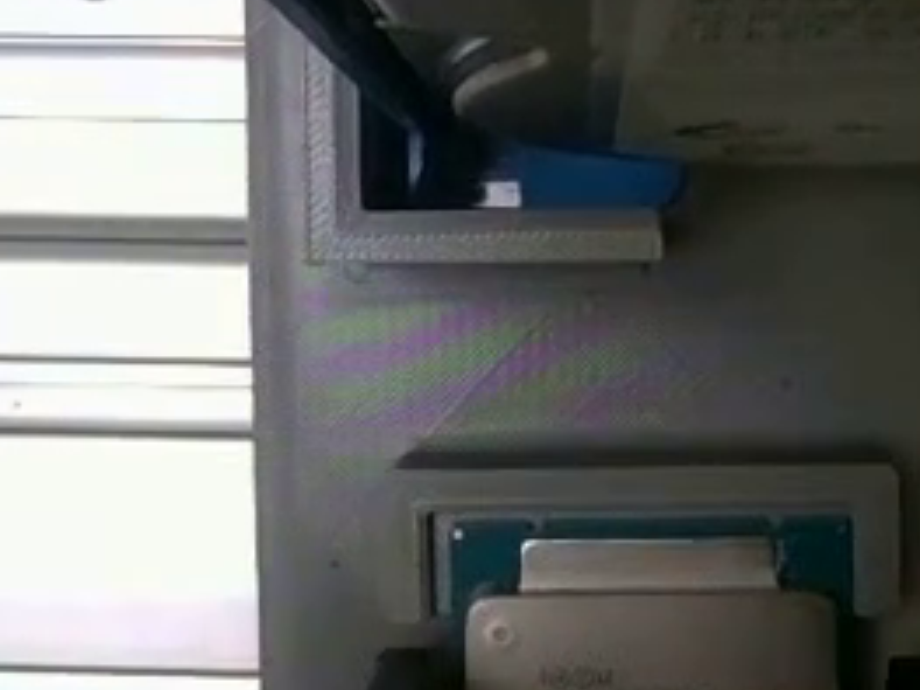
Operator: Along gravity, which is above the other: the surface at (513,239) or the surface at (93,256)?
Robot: The surface at (513,239)
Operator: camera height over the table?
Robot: 16.8cm
